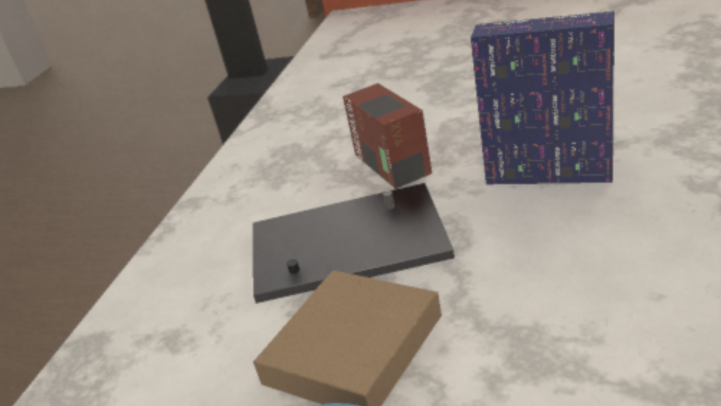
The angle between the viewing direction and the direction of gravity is 59°.
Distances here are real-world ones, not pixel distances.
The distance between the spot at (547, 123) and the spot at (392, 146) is 0.146 m.
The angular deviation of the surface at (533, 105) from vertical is 0°.
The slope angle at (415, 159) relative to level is 90°.
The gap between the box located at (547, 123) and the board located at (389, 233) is 0.055 m.
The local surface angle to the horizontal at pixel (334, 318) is 0°.
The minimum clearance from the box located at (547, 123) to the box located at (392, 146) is 0.057 m.
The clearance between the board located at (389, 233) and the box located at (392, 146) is 0.015 m.
